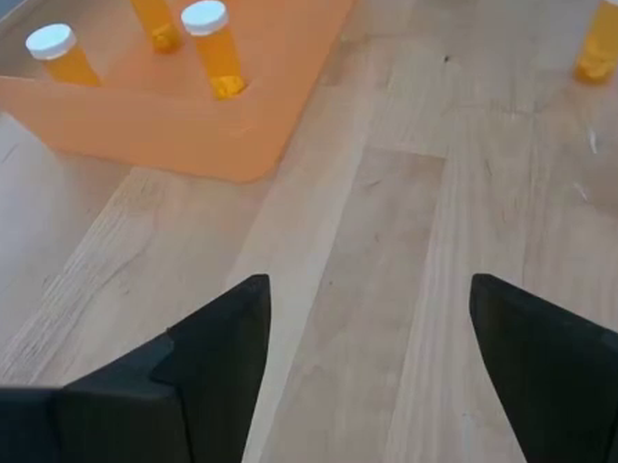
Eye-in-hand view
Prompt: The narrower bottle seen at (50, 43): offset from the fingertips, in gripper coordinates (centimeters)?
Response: Left by 17.4 cm, up by 6.3 cm, forward by 17.8 cm

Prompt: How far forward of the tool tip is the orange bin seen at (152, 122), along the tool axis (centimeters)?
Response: About 13.4 cm

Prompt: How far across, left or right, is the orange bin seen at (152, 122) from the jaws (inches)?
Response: Left by 4.0 in

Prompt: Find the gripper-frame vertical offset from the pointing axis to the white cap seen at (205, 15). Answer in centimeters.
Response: Up by 7.7 cm

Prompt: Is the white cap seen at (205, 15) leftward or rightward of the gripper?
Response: Left

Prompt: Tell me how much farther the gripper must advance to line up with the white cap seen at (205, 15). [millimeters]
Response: About 183 mm

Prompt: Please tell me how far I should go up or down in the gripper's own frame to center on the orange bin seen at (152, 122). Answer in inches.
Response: Up by 0.9 in

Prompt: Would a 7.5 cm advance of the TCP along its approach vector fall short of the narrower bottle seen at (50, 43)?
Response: Yes

